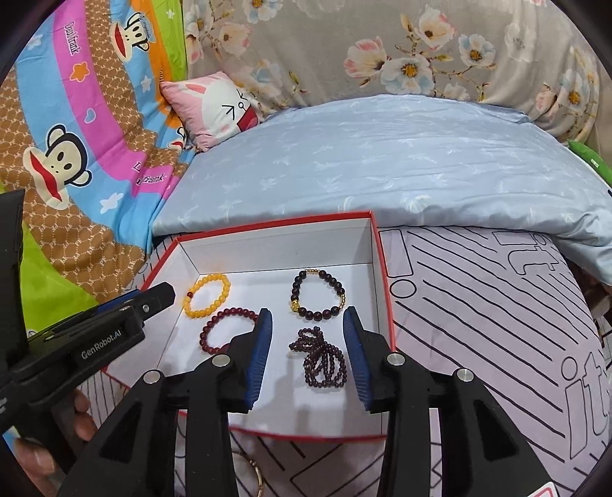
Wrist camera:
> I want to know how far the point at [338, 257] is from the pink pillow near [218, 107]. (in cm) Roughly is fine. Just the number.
82
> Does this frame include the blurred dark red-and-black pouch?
No.
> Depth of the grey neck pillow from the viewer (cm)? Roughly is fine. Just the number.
Not in this picture.
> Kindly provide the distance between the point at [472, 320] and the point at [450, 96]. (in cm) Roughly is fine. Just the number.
101
